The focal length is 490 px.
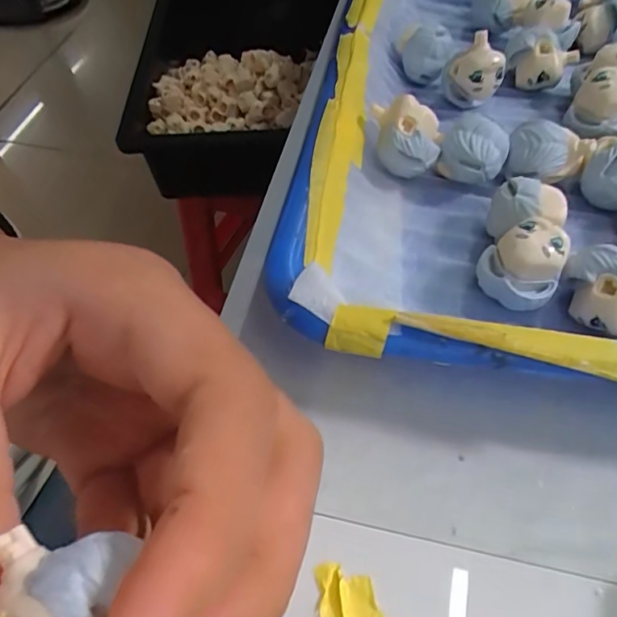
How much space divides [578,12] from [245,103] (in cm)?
33.3

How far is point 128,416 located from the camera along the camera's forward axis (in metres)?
0.11

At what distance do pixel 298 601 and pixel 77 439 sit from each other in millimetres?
67

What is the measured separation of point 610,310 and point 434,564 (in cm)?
9.0

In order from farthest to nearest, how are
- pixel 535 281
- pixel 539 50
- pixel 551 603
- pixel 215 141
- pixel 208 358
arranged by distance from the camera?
pixel 215 141
pixel 539 50
pixel 535 281
pixel 551 603
pixel 208 358

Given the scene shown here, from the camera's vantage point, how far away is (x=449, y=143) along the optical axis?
0.18 metres

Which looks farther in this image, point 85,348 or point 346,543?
point 346,543

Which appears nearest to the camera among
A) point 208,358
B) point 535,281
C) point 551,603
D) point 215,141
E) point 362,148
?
point 208,358

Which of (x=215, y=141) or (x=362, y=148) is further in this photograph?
(x=215, y=141)

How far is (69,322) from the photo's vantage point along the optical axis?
0.10 meters

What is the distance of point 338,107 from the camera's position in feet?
0.61

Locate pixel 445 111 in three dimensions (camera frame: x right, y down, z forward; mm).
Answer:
(62, -88, 222)

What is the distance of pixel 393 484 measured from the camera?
5.41 inches

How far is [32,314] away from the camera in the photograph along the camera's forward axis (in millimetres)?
98

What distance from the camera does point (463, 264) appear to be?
0.17 meters

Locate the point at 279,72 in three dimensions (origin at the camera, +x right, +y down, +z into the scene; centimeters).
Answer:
(-3.0, -24.4, 50.9)

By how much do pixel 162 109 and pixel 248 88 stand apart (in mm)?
98

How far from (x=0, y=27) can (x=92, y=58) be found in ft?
1.21

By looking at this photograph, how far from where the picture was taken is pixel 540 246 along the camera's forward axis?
0.15m

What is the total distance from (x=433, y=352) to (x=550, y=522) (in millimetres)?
55

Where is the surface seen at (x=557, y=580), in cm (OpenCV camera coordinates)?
(6.2, 6.8, 12.3)

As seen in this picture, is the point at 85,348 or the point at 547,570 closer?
the point at 85,348

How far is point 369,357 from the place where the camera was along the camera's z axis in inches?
5.19
